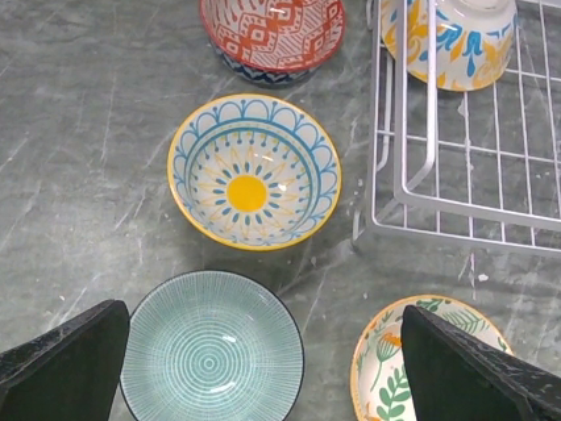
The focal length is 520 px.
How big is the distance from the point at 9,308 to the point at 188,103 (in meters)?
0.214

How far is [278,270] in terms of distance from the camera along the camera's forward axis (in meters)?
0.398

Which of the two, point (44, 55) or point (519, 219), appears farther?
point (44, 55)

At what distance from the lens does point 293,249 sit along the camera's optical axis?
408mm

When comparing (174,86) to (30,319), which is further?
(174,86)

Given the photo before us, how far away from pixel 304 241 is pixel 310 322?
0.066 m

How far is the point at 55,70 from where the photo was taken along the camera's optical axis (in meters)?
0.429

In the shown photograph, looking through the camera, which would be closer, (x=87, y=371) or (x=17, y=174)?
(x=87, y=371)

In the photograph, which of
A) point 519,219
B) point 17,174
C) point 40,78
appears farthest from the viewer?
point 40,78

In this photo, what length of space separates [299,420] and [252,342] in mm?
68

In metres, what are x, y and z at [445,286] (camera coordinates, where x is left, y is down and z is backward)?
(-0.135, 0.062, -0.420)

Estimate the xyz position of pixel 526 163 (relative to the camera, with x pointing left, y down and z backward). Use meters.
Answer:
(-0.224, -0.042, -0.477)

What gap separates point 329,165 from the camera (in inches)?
15.14

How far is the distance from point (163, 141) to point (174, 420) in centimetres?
21.9

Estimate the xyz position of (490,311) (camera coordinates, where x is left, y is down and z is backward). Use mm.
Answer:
(-172, 83, -419)

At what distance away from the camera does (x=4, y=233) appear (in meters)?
0.370

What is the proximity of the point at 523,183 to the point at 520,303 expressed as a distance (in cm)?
11.3

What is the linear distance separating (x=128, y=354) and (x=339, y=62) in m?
0.322

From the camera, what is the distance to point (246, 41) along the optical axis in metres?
0.462

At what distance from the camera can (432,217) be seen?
44.2 centimetres

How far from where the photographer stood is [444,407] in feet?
0.359

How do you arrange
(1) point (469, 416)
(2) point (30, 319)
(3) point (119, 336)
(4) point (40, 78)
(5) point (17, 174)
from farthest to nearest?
1. (4) point (40, 78)
2. (5) point (17, 174)
3. (2) point (30, 319)
4. (3) point (119, 336)
5. (1) point (469, 416)

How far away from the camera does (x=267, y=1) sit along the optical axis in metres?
0.466
